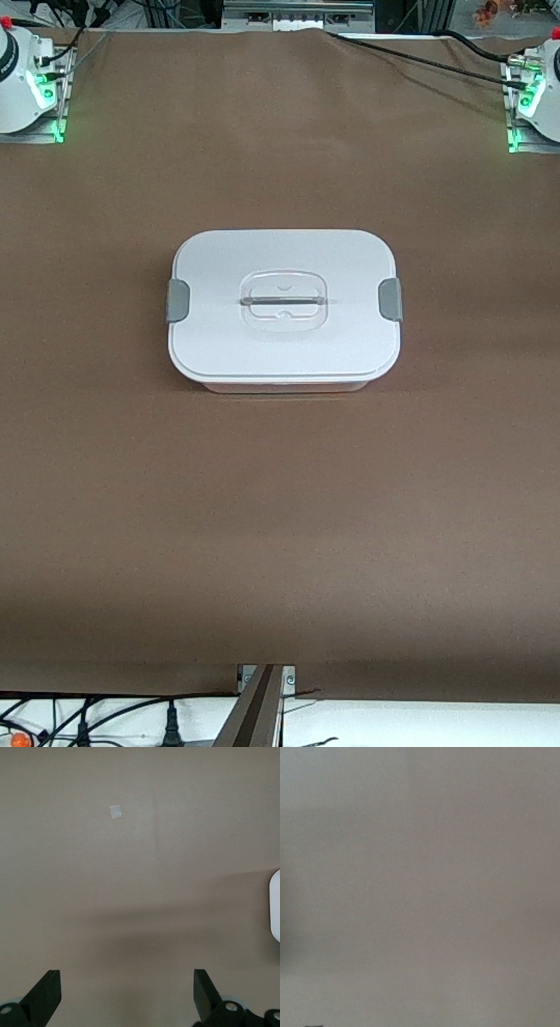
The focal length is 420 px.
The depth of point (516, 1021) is 26.7 inches.
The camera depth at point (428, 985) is 26.7 inches.
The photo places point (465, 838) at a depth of 23.5 inches.
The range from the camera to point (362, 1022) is 28.2 inches.
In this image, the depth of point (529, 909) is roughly 24.3 inches.
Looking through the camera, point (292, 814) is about 24.4 inches away.
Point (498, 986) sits 26.1 inches from the camera.
